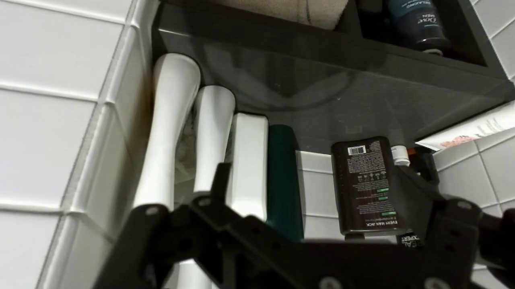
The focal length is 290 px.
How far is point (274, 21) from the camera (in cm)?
30.6
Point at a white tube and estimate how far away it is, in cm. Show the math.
Position in the image: (474, 129)
Edge pixels: (465, 121), (472, 140)
Apparent span = √((472 − 465)² + (140 − 121)²) = 20 px
True span ≈ 2.7 cm
Depth = focal length × true span / apparent span = 290 × 2.7 / 20 = 39.1 cm
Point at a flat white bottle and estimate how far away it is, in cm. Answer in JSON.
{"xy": [249, 160], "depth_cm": 35.9}
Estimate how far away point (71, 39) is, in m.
0.21
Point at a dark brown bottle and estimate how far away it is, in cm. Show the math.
Position in the image: (364, 189)
Edge pixels: (361, 140), (375, 233)
Apparent span = √((375 − 361)² + (233 − 140)²) = 94 px
True span ≈ 13.4 cm
Depth = focal length × true span / apparent span = 290 × 13.4 / 94 = 41.3 cm
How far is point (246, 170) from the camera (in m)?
0.35
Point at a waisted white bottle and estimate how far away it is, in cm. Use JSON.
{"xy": [215, 129], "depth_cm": 32.0}
